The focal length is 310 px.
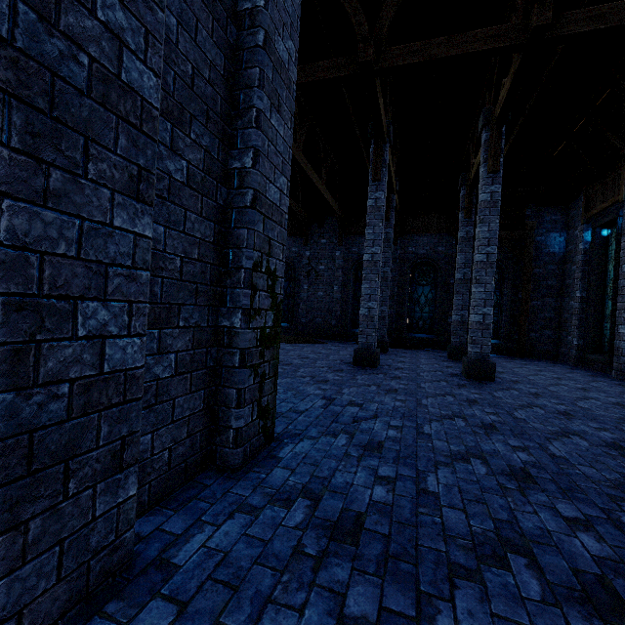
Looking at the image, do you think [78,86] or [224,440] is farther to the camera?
[224,440]

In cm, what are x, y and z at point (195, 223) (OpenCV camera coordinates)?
(-97, -74, 259)

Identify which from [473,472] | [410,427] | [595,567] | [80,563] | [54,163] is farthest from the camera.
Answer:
[410,427]

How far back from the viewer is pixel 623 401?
6.81 m

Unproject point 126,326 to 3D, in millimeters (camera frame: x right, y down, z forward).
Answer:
(-1010, 77, 1697)

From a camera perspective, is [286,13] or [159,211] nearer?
[159,211]

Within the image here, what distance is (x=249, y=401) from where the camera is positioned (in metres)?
3.04

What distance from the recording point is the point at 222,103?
2.82m

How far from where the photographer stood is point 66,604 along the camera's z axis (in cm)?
148

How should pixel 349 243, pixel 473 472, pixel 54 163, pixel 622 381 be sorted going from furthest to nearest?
pixel 349 243
pixel 622 381
pixel 473 472
pixel 54 163

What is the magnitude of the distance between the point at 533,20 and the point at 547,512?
24.3 ft

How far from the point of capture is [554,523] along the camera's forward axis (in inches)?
96.5

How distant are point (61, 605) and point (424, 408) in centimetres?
499

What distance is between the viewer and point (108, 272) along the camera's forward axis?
158cm

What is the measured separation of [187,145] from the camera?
244 cm

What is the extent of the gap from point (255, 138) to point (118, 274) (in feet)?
6.44

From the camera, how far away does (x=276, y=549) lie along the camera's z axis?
2.02 m

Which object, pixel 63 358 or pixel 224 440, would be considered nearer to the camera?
pixel 63 358

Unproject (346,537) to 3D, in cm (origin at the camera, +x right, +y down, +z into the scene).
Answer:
(23, 156, 216)

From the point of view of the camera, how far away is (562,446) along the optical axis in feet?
13.3

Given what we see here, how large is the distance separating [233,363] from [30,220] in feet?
6.24

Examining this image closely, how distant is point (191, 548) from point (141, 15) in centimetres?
310

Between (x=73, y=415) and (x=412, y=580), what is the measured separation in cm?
206
